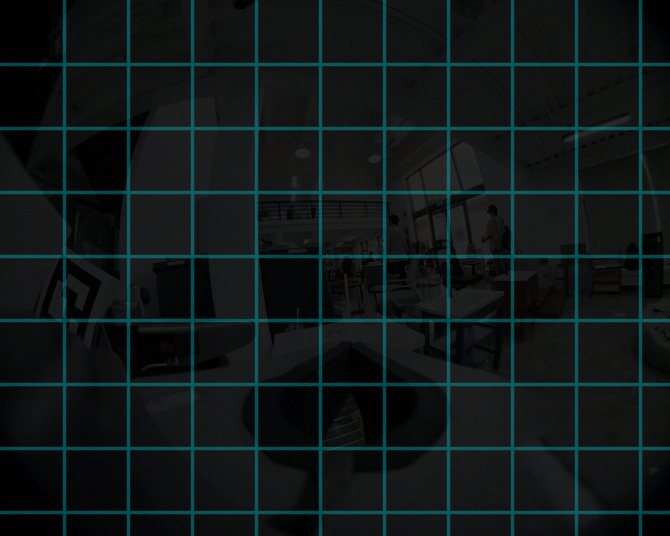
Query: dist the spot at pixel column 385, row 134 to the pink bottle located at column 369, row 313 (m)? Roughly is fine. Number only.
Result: 6.1
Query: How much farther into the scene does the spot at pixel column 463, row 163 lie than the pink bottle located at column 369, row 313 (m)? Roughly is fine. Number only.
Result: 2.9
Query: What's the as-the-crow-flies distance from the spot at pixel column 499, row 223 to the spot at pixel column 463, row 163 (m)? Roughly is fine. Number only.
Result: 3.1
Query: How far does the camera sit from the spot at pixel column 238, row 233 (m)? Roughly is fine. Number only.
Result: 0.8
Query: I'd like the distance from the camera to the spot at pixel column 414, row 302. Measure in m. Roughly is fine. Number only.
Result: 1.7
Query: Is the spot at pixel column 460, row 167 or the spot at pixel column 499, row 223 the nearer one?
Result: spot at pixel column 499, row 223
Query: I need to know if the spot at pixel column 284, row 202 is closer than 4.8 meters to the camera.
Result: Nope.
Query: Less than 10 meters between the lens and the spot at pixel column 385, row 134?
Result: Yep.
